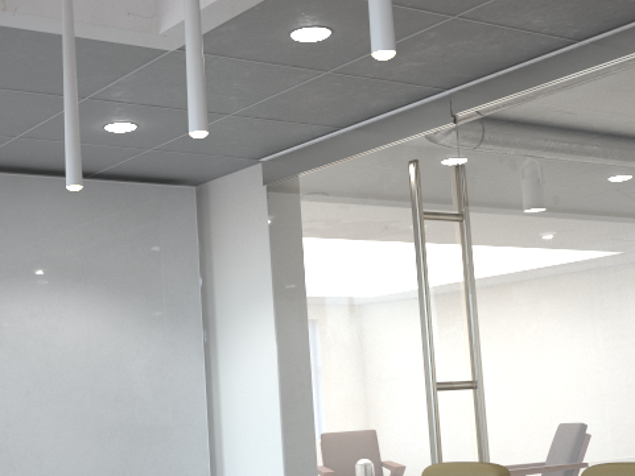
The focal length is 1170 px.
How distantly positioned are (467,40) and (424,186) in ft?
4.44

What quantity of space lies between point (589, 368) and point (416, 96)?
79.2 inches

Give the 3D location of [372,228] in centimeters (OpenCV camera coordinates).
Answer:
(36, -6, 770)

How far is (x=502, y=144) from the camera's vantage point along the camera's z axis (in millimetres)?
6827

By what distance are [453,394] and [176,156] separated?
2731 mm

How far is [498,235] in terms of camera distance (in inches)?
269

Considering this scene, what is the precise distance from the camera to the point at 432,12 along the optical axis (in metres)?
5.70

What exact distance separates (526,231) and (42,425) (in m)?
3.70

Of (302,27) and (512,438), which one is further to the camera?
(512,438)

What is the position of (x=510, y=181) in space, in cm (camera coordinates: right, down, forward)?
(110, -32, 677)

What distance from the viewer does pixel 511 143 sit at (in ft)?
22.2

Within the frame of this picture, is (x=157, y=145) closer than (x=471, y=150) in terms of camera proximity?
No

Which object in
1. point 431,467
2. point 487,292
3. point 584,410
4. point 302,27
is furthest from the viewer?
point 487,292

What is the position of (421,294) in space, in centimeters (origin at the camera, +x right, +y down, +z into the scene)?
(62, 34, 702)

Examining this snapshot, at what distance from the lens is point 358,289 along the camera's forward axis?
25.6 ft

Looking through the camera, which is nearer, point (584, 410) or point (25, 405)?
point (584, 410)

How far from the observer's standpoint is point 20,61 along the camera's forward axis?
596 centimetres

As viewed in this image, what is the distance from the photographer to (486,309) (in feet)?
22.5

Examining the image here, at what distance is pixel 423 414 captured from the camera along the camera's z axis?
726 cm

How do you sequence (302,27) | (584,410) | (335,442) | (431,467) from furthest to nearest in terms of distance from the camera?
(335,442), (584,410), (302,27), (431,467)

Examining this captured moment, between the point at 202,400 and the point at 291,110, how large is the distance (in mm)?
2733

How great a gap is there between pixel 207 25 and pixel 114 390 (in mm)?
3757

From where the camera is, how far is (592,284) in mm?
6280
